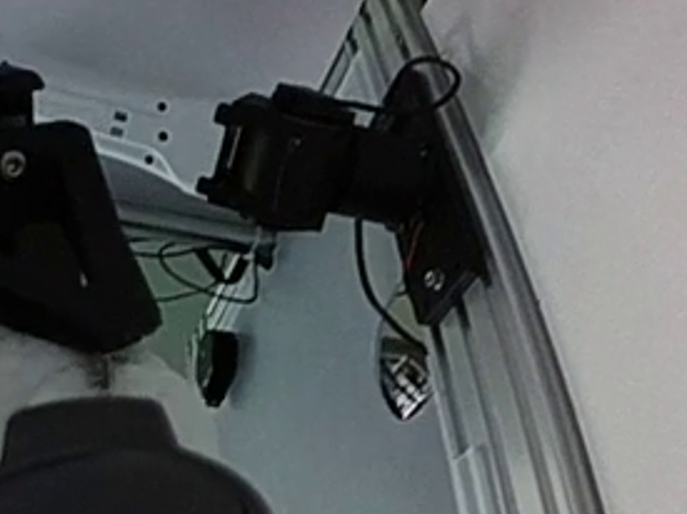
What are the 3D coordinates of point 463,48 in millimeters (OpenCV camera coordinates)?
(90, -150, 612)

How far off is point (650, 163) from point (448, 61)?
24.7cm

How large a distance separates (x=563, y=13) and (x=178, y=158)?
25.3 centimetres

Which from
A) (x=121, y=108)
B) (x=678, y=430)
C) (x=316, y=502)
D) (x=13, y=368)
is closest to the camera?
(x=13, y=368)

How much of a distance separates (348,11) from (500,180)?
0.774ft

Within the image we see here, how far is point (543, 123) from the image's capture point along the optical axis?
1.669 ft

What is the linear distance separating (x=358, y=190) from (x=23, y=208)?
38.1cm

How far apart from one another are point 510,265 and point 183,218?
0.417m

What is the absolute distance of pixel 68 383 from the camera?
5.78 inches

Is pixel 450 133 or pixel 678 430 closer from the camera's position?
pixel 678 430

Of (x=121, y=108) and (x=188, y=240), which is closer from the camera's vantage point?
(x=121, y=108)

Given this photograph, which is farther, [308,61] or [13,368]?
[308,61]

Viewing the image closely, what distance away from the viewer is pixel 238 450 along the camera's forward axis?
86.4 centimetres

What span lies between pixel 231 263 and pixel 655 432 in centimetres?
58.1

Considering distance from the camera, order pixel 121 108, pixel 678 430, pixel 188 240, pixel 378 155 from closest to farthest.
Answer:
1. pixel 678 430
2. pixel 121 108
3. pixel 378 155
4. pixel 188 240

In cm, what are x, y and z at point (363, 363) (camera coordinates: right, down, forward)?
(1.6, 8.0, 65.0)

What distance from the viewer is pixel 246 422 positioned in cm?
86.0

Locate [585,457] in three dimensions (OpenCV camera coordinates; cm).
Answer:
(12.7, 10.0, 42.4)

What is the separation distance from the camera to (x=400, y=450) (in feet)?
1.874

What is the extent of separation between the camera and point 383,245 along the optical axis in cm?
65.2

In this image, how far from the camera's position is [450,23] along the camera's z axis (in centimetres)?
63.1

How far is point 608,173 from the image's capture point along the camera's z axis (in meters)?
0.446

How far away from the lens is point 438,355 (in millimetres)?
551
